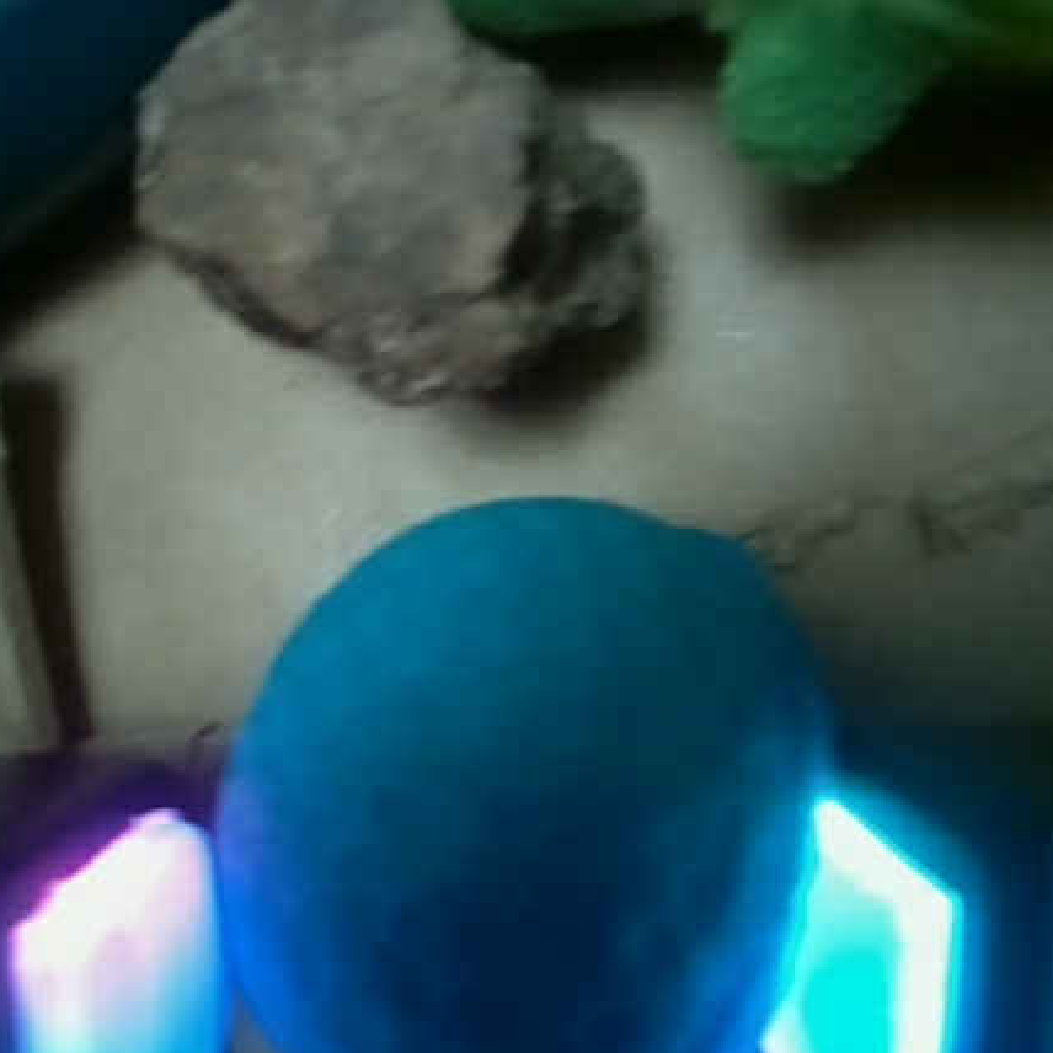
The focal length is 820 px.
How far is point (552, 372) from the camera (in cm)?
7.0
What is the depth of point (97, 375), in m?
0.08
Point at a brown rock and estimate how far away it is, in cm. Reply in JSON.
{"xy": [380, 166], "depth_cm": 4.7}
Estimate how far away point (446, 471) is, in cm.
7.2
